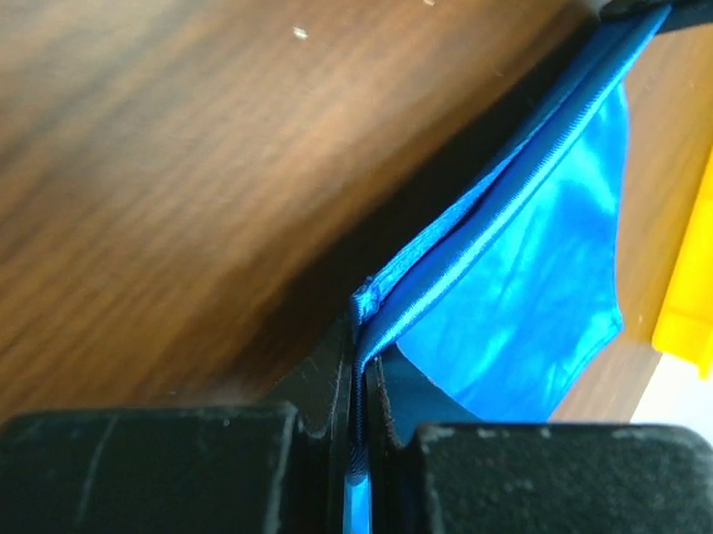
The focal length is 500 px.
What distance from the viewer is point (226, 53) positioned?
0.10 meters

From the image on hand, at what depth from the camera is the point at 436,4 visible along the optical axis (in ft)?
0.48

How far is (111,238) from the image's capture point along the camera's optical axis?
98mm

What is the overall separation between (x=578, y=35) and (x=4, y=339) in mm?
237

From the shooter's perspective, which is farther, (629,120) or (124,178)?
(629,120)

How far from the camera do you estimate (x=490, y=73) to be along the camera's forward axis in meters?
0.18

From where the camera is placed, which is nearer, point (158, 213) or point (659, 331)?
point (158, 213)

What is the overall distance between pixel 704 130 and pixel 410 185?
0.42 m

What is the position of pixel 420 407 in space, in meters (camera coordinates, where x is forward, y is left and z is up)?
(0.080, -0.010, -0.023)

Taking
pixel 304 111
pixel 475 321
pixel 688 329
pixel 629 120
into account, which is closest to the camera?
pixel 304 111

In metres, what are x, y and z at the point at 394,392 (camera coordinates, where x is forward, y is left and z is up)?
(0.086, -0.007, -0.022)

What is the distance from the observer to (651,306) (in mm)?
504

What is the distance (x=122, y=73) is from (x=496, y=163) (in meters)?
0.12

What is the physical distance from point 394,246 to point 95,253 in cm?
9.4

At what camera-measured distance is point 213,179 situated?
11.1 centimetres

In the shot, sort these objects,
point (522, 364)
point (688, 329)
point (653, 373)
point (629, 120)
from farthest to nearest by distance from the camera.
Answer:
point (653, 373) > point (688, 329) > point (629, 120) > point (522, 364)

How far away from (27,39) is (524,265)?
0.680ft

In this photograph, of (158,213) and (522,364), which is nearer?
(158,213)

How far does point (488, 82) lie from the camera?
17.7 centimetres

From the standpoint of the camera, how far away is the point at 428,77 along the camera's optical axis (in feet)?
0.50

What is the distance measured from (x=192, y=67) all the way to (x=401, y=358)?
7.4 centimetres

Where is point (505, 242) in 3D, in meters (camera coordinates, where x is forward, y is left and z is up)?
(0.212, -0.064, 0.011)

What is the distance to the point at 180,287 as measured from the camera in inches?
4.43
